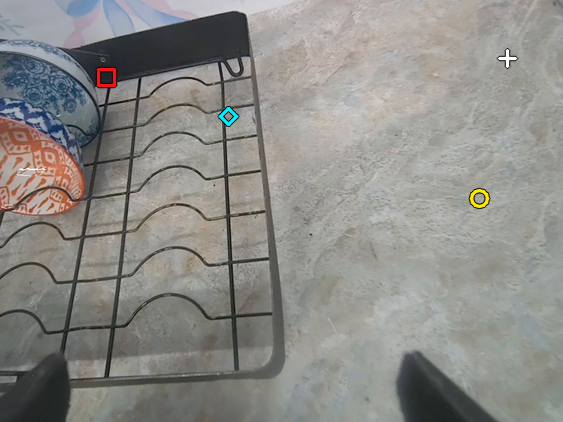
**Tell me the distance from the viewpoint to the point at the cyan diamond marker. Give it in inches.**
13.7

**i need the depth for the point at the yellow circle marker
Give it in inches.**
11.5

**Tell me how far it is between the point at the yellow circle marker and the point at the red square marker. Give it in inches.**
14.4

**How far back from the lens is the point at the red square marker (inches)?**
13.6

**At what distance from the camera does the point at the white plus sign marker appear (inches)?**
13.6

